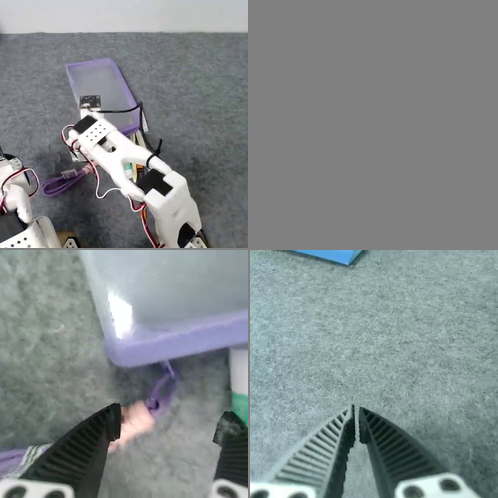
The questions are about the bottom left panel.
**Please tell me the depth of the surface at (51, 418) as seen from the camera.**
The depth is 0.141 m.

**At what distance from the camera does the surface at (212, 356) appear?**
0.120 m.

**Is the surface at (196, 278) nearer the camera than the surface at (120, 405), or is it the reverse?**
The surface at (196, 278) is nearer.

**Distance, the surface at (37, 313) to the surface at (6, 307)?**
About 0.015 m, straight-line.

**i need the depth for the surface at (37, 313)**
Close to 0.120 m.

